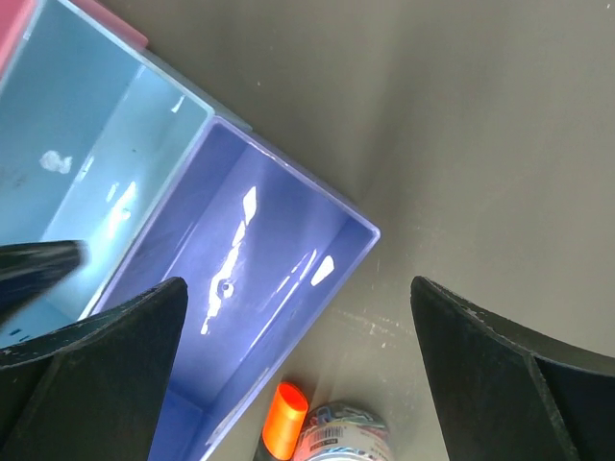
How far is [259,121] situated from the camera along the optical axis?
204mm

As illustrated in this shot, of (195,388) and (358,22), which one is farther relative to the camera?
(195,388)

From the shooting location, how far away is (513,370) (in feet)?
0.25

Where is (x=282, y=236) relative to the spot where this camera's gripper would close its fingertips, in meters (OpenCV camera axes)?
(-0.011, -0.018, 0.063)

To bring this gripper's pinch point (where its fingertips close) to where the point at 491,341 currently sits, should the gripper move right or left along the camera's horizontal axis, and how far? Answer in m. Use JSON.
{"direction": "right", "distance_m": 0.046}

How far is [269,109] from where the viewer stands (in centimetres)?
20.3

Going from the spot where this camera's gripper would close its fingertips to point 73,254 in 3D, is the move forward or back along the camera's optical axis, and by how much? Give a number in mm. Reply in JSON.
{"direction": "back", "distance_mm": 25}

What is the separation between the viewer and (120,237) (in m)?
0.22

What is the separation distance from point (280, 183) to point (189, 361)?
12.3 cm

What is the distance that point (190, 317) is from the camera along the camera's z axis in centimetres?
22.5

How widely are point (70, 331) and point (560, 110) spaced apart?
0.23 metres

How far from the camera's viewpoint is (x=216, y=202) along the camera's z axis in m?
0.21

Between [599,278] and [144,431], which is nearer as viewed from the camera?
[144,431]

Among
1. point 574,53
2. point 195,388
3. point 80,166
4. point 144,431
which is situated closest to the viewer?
point 144,431

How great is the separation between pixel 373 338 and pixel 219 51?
181mm

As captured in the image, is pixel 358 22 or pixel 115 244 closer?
pixel 358 22

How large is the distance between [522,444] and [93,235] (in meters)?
0.23

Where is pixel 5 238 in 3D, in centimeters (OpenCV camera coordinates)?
(-15.6, 0.3, 19.2)

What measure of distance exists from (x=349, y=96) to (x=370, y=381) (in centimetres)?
16.4

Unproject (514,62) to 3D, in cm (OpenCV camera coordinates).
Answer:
(10.5, -8.7, 18.9)

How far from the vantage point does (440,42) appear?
7.49 inches

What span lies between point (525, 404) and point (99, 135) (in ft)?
0.74

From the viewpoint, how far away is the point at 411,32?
0.625 ft

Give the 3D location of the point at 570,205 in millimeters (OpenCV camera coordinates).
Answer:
(139, -15, 198)

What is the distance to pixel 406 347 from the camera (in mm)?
218

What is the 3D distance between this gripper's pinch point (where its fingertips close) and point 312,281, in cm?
6.3

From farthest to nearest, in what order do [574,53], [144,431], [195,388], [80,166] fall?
[195,388], [80,166], [574,53], [144,431]
